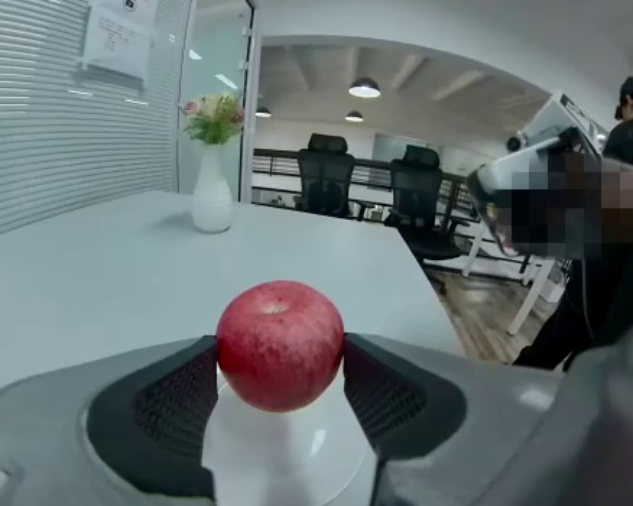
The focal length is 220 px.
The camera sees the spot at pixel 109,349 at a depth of 16.0 cm.
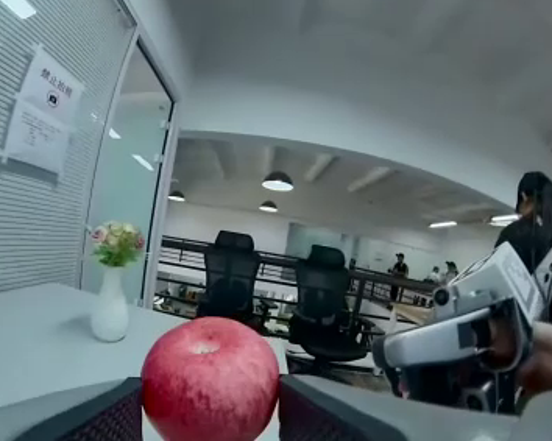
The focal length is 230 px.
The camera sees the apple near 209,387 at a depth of 7.0 cm.
